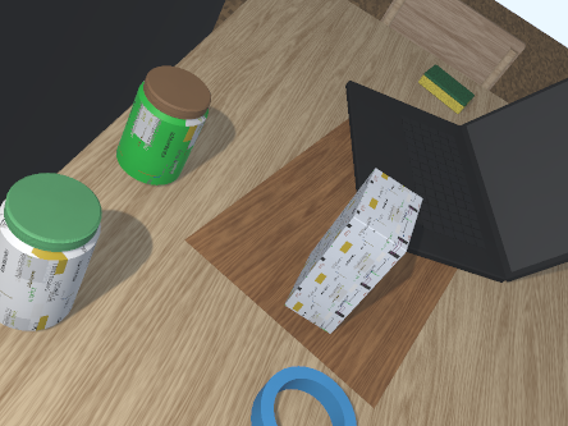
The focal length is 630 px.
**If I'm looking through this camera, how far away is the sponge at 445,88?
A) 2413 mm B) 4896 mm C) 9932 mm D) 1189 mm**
D

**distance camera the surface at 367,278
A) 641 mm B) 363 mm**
A

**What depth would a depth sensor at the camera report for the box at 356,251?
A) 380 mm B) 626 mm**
B

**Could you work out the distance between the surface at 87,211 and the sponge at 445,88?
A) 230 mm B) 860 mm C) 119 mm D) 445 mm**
B

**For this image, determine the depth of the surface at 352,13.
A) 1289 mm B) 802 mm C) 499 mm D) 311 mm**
A

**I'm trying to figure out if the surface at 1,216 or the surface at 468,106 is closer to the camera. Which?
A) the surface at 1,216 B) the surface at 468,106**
A

